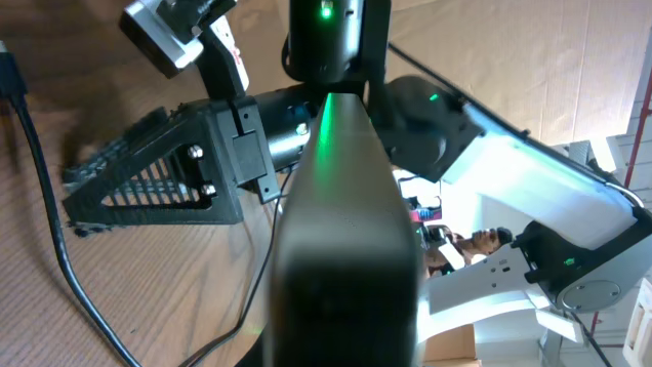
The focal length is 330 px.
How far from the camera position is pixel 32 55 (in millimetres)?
205

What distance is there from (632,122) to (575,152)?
56.1cm

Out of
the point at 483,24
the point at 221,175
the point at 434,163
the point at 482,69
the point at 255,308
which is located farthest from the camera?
the point at 482,69

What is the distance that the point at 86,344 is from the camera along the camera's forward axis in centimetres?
20.8

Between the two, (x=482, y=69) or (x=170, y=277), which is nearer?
(x=170, y=277)

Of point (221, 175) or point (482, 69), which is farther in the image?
point (482, 69)

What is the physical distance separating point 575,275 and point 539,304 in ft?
0.168

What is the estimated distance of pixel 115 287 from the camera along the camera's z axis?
235 millimetres

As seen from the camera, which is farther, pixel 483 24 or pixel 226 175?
pixel 483 24

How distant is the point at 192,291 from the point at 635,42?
37.85 inches

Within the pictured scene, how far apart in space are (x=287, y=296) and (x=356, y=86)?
215 mm

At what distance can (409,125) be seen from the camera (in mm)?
229

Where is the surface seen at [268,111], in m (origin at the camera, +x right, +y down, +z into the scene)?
(-0.038, -0.047, 0.217)

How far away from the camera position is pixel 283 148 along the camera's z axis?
0.221m

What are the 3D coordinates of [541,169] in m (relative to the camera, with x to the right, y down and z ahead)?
(0.169, -0.011, 0.257)

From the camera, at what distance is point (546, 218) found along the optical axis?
0.283 meters

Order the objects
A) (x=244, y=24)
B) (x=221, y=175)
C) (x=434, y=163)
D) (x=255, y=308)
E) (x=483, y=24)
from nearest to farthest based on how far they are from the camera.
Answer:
(x=221, y=175)
(x=434, y=163)
(x=255, y=308)
(x=244, y=24)
(x=483, y=24)

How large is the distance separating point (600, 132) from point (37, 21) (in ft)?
3.424

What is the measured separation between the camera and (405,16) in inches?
29.03

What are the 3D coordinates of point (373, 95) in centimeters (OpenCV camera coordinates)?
(3.3, -6.2, 23.4)

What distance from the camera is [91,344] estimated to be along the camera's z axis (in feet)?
0.693

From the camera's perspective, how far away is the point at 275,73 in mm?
678

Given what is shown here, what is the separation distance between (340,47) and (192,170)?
4.63 inches
